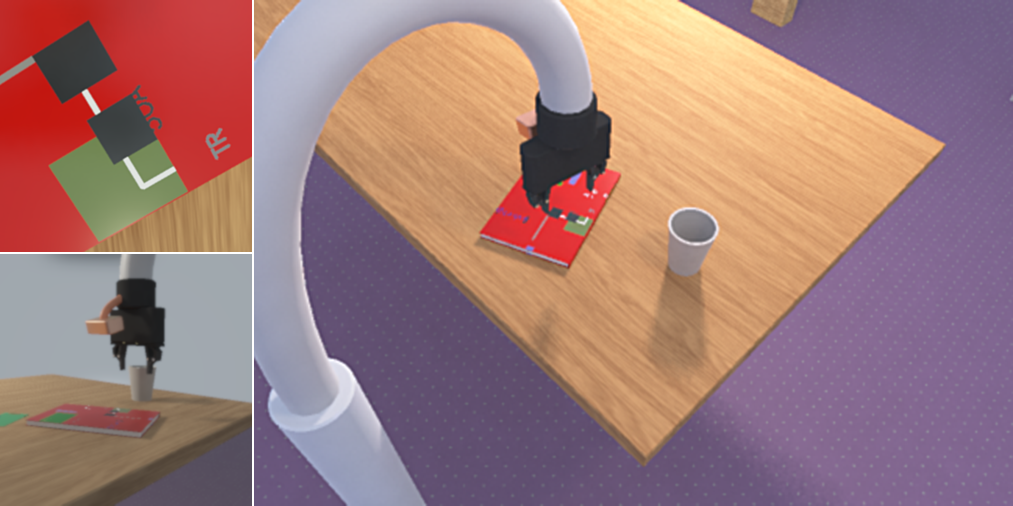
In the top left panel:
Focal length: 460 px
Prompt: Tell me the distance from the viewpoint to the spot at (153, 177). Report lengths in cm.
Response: 15.7 centimeters

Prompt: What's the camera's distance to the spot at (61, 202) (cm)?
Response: 15.5 centimeters

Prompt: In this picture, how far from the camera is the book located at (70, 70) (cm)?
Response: 14.6 centimeters

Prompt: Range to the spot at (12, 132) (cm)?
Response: 14.7 centimeters

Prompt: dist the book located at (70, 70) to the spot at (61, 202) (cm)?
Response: 4.5 centimeters

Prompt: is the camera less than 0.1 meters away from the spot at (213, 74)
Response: no

